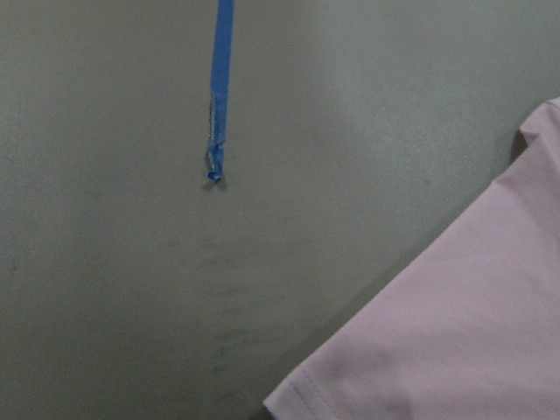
At what distance from the camera does pixel (319, 102) appear (millimetres)?
221 millimetres
How far is pixel (255, 164) from pixel (339, 28) (millimetres)?
108 millimetres
At what distance from the camera does pixel (184, 44) appear (millimetres)?
235 millimetres
Is pixel (339, 28) out past 100 millimetres from the camera?
Yes
